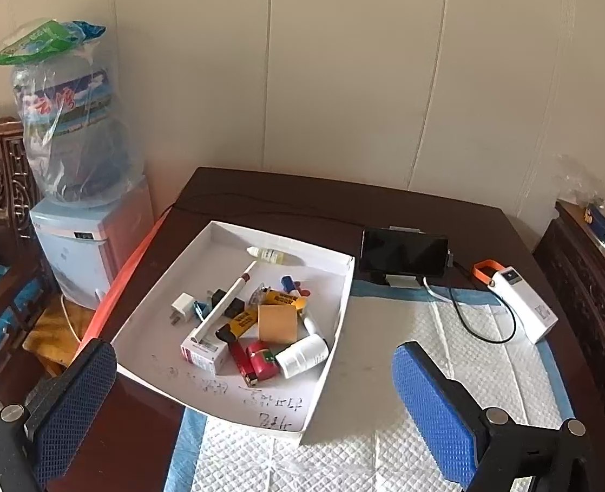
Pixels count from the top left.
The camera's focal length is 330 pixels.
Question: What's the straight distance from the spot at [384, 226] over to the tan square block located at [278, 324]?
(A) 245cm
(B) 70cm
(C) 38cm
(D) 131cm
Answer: (C) 38cm

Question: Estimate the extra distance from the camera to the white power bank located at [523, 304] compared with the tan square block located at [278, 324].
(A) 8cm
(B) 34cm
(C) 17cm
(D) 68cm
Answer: (A) 8cm

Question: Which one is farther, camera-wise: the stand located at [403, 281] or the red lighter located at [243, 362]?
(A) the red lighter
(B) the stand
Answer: (B) the stand

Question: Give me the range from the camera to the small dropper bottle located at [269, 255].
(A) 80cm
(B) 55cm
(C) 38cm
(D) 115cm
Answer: (B) 55cm

